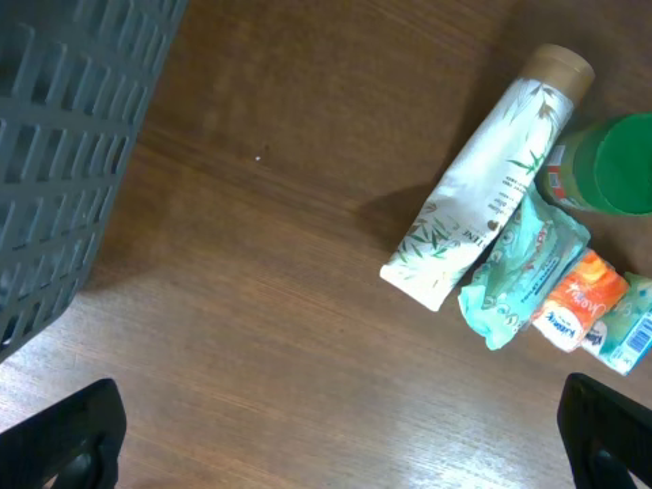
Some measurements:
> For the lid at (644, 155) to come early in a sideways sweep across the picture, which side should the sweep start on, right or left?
Right.
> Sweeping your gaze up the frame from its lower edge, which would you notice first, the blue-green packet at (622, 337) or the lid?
The blue-green packet.
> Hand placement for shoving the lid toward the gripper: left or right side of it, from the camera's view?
Right.
